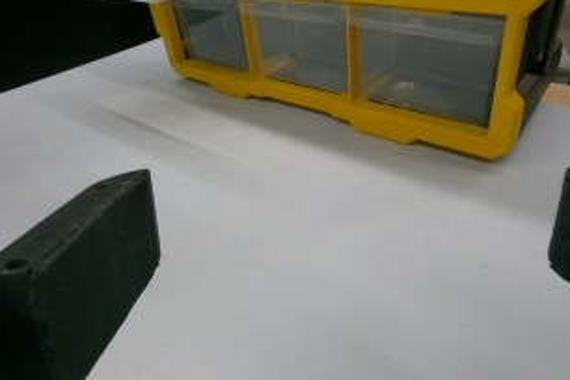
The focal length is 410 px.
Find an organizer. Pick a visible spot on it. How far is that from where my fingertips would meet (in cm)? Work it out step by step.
Where the fingertips would meet: pixel (347, 180), depth ≈ 11.2 cm
Organizer: pixel (386, 30), depth ≈ 29.6 cm
Forward = object depth - fingertip depth = 29.6 - 11.2 = 18.4 cm
Right of the fingertips ≈ 4.3 cm
Down from the fingertips ≈ -9.8 cm
Total distance = √(forward² + right² + down²) = √(18.4² + 4.3² + (-9.8)²) = 21.3 cm
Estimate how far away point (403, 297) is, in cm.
21.1
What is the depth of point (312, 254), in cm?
24.2
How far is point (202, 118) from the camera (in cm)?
40.8
